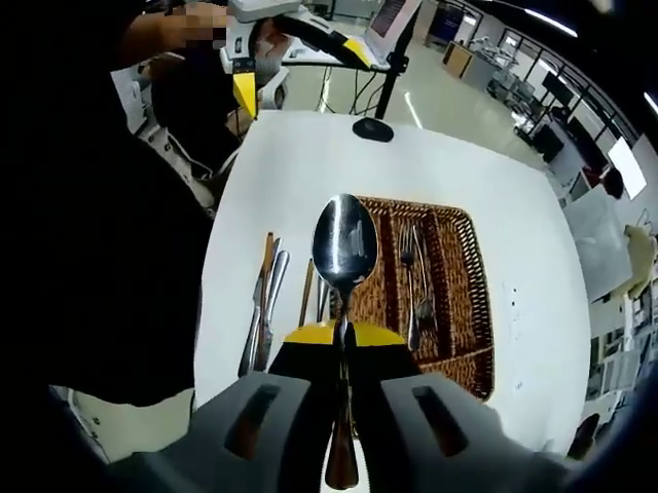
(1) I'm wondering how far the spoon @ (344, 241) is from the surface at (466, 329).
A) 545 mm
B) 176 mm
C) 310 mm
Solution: C)
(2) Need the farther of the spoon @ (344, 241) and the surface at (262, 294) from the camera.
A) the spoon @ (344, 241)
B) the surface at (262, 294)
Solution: B)
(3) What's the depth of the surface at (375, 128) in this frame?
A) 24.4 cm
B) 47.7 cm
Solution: B)
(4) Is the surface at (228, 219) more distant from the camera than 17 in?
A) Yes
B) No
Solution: B)
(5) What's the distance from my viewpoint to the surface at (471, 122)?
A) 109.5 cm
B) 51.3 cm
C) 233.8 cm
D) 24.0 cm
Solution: C)
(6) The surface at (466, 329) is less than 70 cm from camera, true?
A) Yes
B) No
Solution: A)
